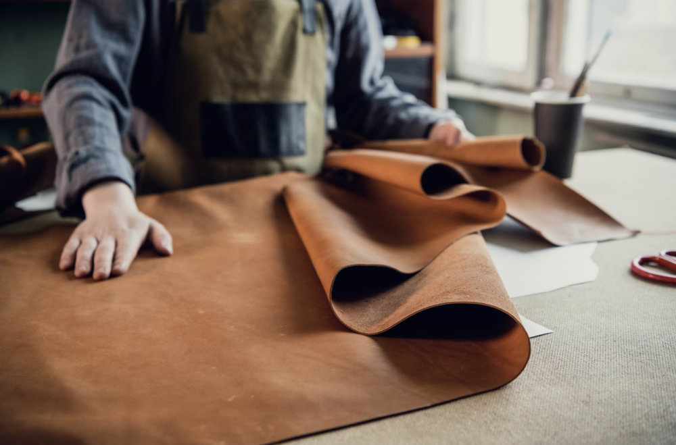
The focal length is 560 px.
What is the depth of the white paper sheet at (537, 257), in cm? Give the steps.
Edges: (486, 243), (597, 244)
Physical size ≈ 15.0 cm
Size in the image = √((597 - 486)² + (244 - 243)²) = 111 px
Distance from the camera = focal length × physical size / size in the image = 560 × 15.0 / 111 = 75.7 cm
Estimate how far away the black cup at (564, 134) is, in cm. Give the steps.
Edges: (563, 91), (543, 168)
Physical size ≈ 15.7 cm
Size in the image = √((563 - 543)² + (168 - 91)²) = 80 px
Distance from the camera = focal length × physical size / size in the image = 560 × 15.7 / 80 = 109.9 cm
